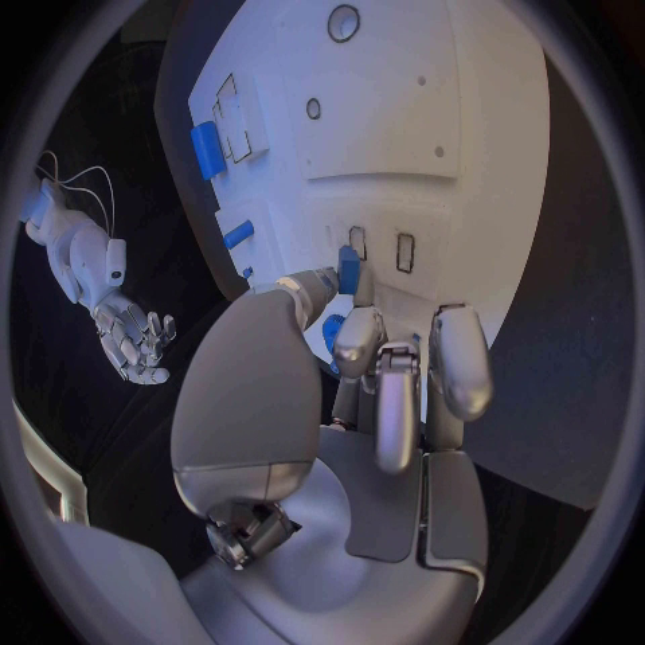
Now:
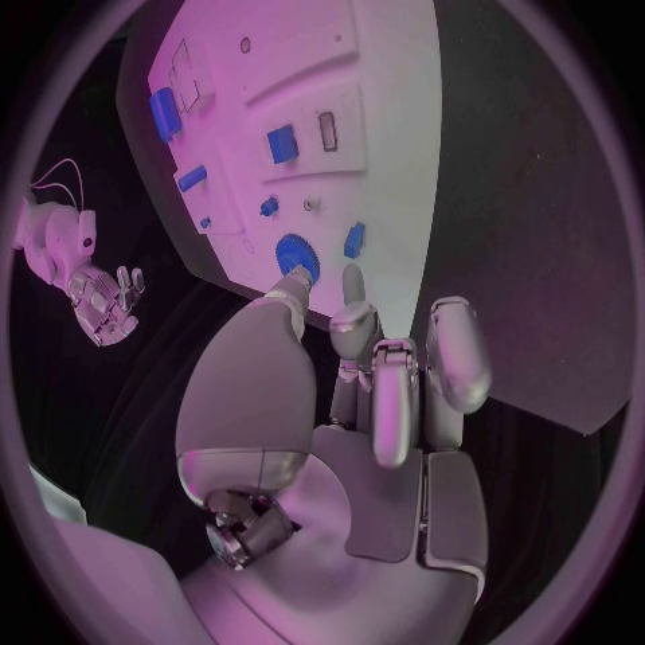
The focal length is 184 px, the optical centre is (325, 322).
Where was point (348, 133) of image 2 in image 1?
[427, 263]
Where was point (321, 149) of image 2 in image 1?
[393, 266]
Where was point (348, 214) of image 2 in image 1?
[407, 326]
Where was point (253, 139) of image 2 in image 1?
[314, 221]
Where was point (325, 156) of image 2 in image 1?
[396, 273]
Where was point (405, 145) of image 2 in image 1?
[480, 291]
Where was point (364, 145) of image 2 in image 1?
[440, 278]
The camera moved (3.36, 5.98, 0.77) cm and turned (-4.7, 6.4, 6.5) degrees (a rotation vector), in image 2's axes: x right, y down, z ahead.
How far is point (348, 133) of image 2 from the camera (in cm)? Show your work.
Same point in image 1: (427, 263)
Lens distortion: too large to triangulate
Depth ≈ 10.2 cm
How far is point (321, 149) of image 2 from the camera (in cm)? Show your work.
Same point in image 1: (393, 266)
Lens distortion: too large to triangulate
Depth ≈ 11.8 cm
